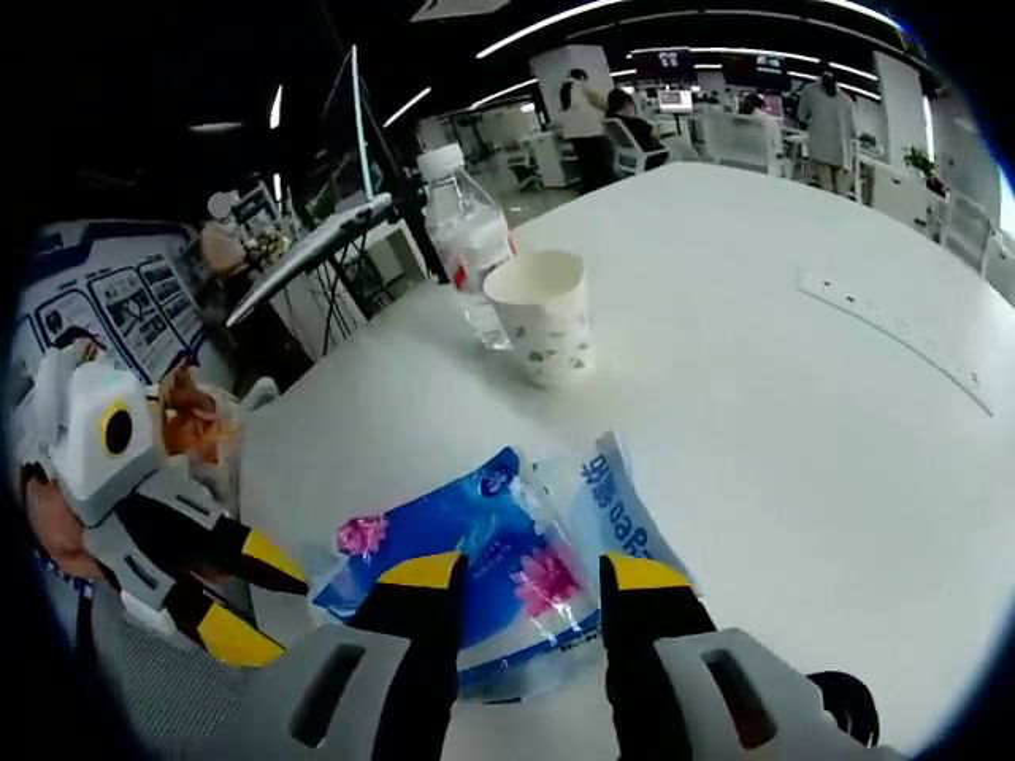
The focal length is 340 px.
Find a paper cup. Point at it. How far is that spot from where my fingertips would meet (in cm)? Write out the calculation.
Where the fingertips would meet: at (551, 533), depth ≈ 12.8 cm
Paper cup: at (551, 340), depth ≈ 19.9 cm
Forward = object depth - fingertip depth = 19.9 - 12.8 = 7.1 cm
Right of the fingertips ≈ 0.5 cm
Down from the fingertips ≈ -9.0 cm
Distance = sqrt(forward^2 + right^2 + down^2) = sqrt(7.1^2 + 0.5^2 + (-9.0)^2) = 11.5 cm
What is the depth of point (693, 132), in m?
2.211
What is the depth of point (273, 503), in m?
0.242
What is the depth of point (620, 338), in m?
0.258
